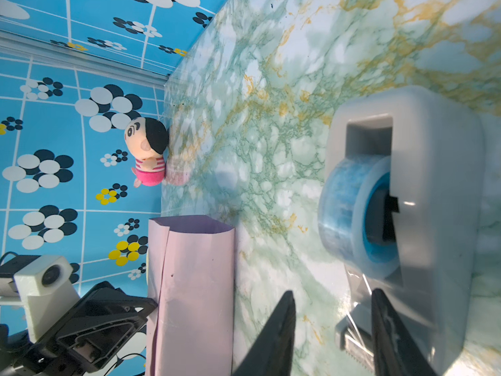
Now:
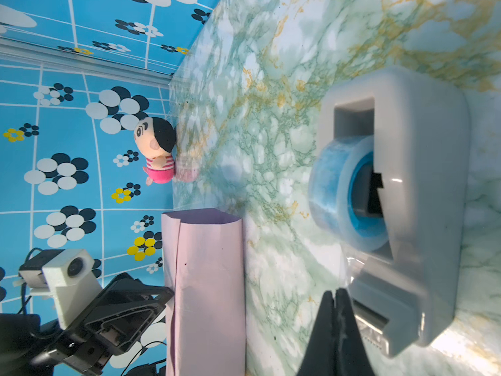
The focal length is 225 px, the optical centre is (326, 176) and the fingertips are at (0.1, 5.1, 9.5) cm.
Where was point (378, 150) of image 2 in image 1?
[394, 172]
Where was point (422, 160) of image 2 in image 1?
[439, 185]
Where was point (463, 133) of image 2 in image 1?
[478, 157]
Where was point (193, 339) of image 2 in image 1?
[176, 357]
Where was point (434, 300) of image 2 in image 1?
[444, 331]
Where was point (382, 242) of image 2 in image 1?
[393, 268]
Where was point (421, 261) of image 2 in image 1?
[433, 290]
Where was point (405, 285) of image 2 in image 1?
[415, 314]
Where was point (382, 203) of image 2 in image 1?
[396, 228]
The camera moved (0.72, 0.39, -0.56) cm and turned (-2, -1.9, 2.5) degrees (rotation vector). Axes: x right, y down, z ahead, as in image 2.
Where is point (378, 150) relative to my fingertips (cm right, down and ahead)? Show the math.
In image 1: (394, 172)
Lens distortion: small
Without the rotation = (394, 172) rotated by (2, 1.9, -2.5) degrees = (402, 161)
Disparity in x = 402 - 378 = 24 px
Pixels from centre = 402 - 326 = 76 px
Depth = (focal length · move right - pixels from centre · move ahead) / disparity = (225 · 0.72 - 76 · (-0.56)) / 24 = (162 - (-42.56)) / 24 = 204.56 / 24 = 8.5 cm
Right of the camera = (x - centre x) · depth / focal length = (378 - 326) · 8.5 / 225 = 2.0 cm
Down from the camera = (y - centre y) · depth / focal length = (150 - 176) · 8.5 / 225 = -1.0 cm
From the fingertips = (right, down, depth) - fingertips = (2.0, -1.0, 8.5) - (0.1, 5.1, 9.5) = (1.9, -6.1, -1.0) cm
If I closed now, would that point be between the fingertips? no
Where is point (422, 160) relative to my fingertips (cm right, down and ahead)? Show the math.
In image 1: (439, 185)
Lens distortion: small
Without the rotation = (439, 185) rotated by (2, 1.9, -2.5) degrees = (449, 172)
Disparity in x = 449 - 422 = 27 px
Pixels from centre = 449 - 326 = 123 px
Depth = (focal length · move right - pixels from centre · move ahead) / disparity = (225 · 0.72 - 123 · (-0.56)) / 27 = (162 - (-68.88)) / 27 = 230.88 / 27 = 8.6 cm
Right of the camera = (x - centre x) · depth / focal length = (422 - 326) · 8.6 / 225 = 3.7 cm
Down from the camera = (y - centre y) · depth / focal length = (160 - 176) · 8.6 / 225 = -0.6 cm
From the fingertips = (right, down, depth) - fingertips = (3.7, -0.6, 8.6) - (0.1, 5.1, 9.5) = (3.6, -5.7, -0.9) cm
If I closed now, would that point be between the fingertips? no
